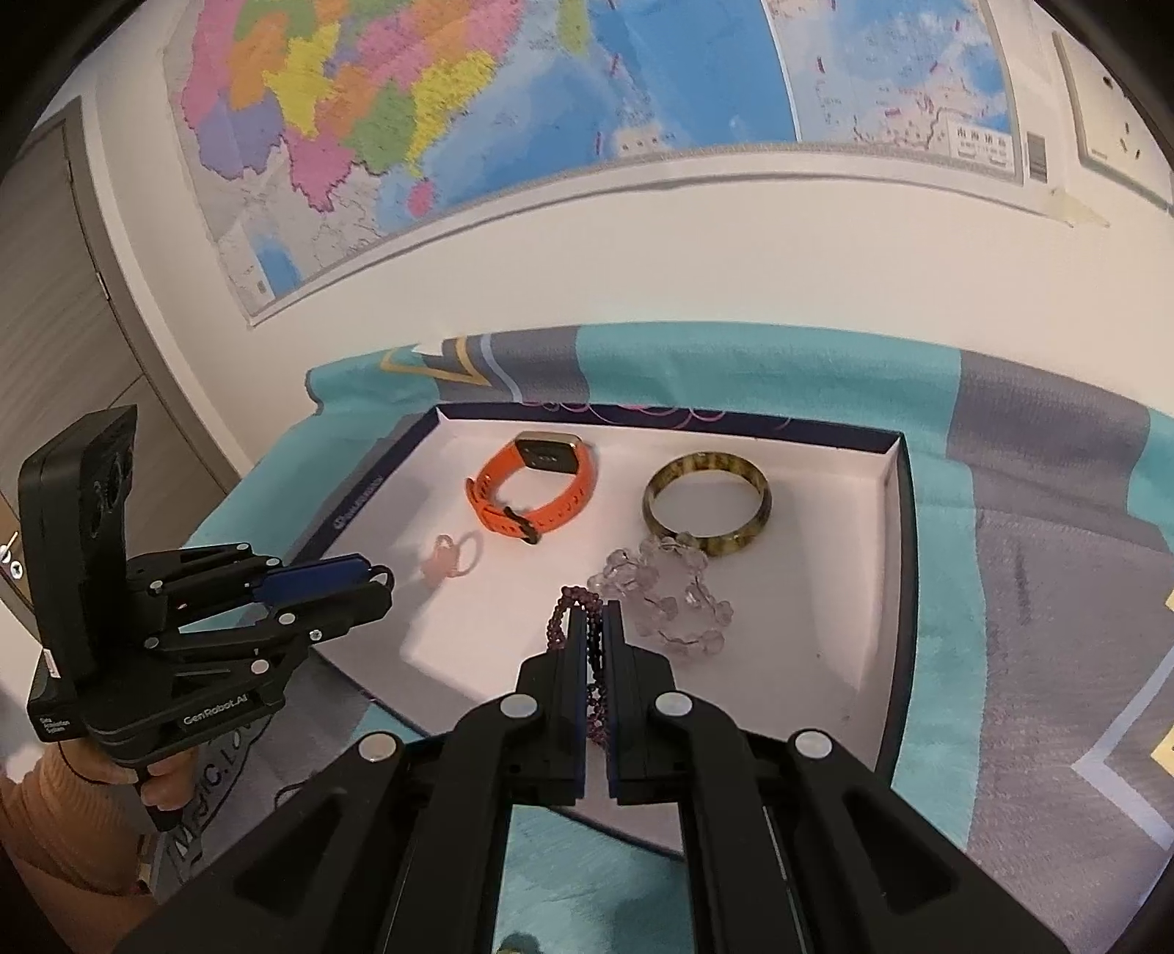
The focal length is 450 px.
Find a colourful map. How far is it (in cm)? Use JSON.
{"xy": [376, 153], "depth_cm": 25.5}
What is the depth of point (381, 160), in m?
0.26
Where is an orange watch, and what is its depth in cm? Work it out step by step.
Location: (552, 452)
Endpoints: (486, 527), (584, 443)
Size in the image = sqrt((584 - 486)**2 + (527 - 443)**2) = 129 px
Actual size ~ 6.7 cm
Depth = focal length * actual size / size in the image = 450 * 6.7 / 129 = 23.4 cm
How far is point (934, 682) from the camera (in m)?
0.12
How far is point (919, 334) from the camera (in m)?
0.20
